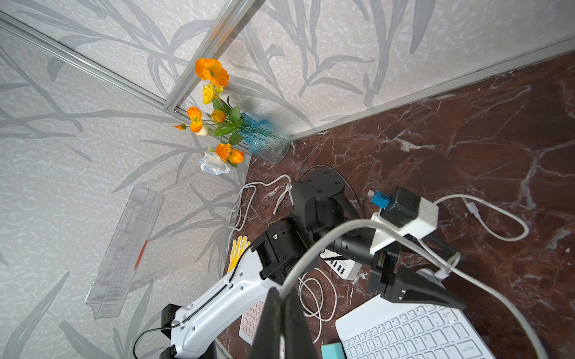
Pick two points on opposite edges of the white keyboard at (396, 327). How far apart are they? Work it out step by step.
Real span ≈ 22.7 cm
Edges: (336, 327), (472, 327)
Span in pixels = 472 - 336 = 136 px
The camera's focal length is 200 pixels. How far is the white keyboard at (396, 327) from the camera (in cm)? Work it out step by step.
Depth = focal length * real span / span in pixels = 200 * 22.7 / 136 = 33.4 cm
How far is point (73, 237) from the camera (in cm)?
60.3
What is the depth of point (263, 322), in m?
0.07
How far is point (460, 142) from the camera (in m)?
0.37
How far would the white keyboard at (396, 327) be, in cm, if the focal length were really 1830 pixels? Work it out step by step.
Depth = focal length * real span / span in pixels = 1830 * 22.7 / 136 = 305.4 cm
